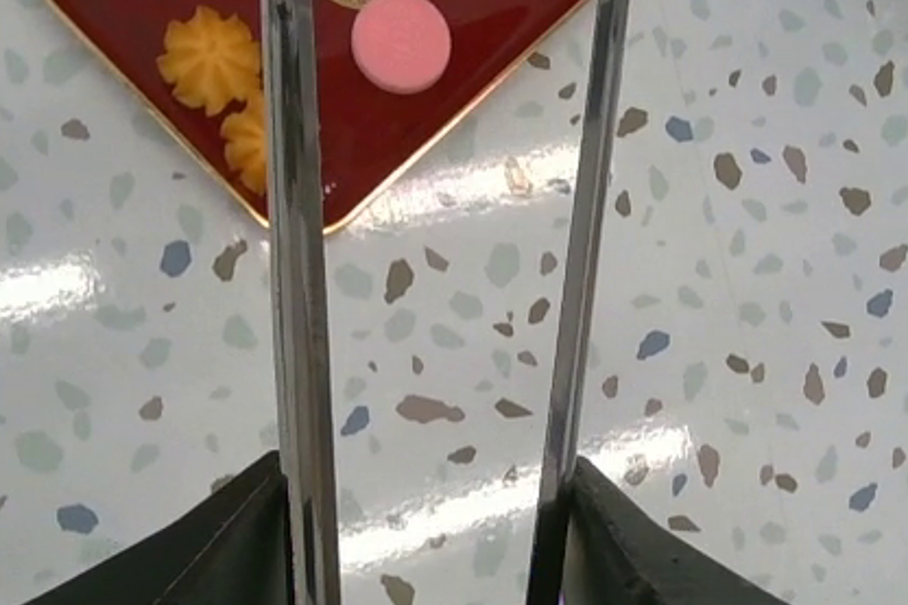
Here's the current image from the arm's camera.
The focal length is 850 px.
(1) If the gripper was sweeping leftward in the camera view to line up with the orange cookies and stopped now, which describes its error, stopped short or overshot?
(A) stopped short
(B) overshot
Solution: (A) stopped short
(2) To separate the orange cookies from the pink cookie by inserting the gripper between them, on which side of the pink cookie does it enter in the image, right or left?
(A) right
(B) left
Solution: (B) left
